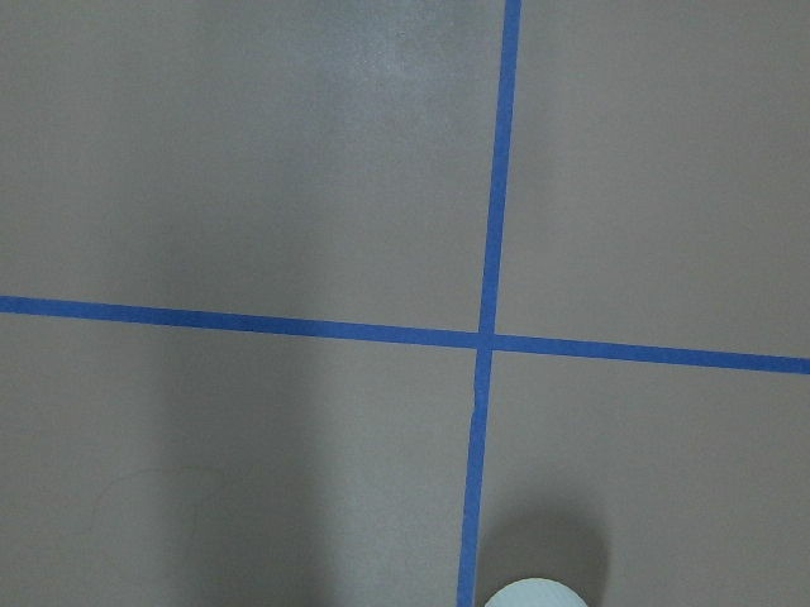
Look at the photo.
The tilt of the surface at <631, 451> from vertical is 90 deg.
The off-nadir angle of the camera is 2 deg.
